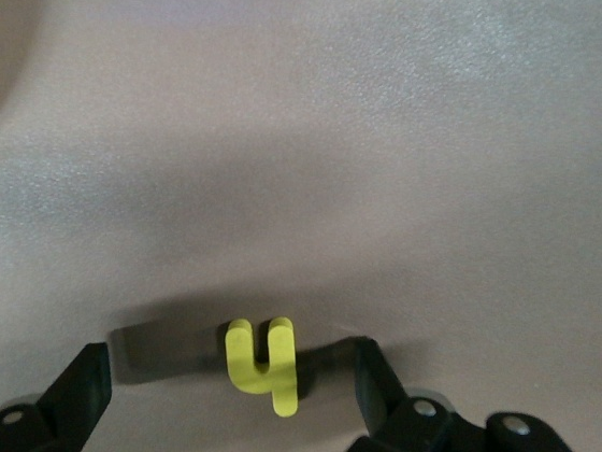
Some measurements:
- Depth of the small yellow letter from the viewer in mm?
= 139
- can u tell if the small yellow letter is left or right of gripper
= right
